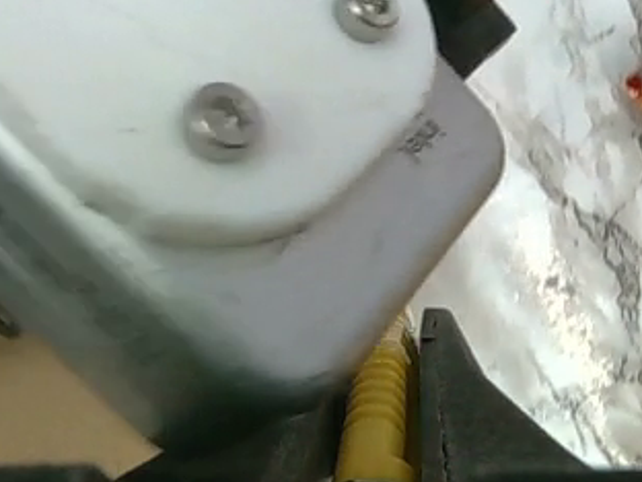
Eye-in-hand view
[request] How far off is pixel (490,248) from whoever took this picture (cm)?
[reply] 26.6
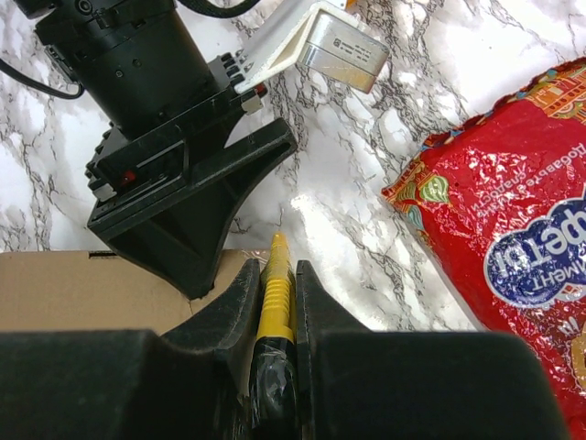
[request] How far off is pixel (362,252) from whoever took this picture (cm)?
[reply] 27.4
